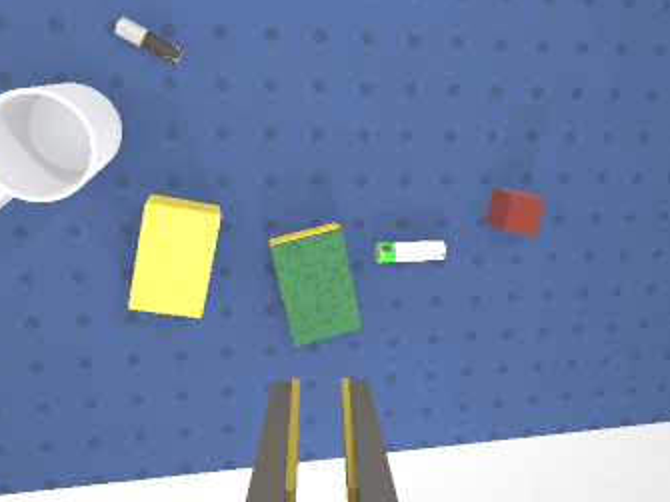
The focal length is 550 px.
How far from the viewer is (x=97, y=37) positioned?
1.388 ft

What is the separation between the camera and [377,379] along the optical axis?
575 mm

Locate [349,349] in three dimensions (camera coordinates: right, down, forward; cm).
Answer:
(1.3, 9.6, 55.8)

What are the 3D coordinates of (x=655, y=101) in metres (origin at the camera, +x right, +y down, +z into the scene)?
(0.314, -0.148, 0.539)

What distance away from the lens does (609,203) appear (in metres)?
0.56

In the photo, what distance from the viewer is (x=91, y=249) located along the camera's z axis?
0.47 m

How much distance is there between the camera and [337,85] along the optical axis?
0.47 m

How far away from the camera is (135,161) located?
459 millimetres

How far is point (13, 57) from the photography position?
416mm

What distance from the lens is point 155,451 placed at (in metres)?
0.55
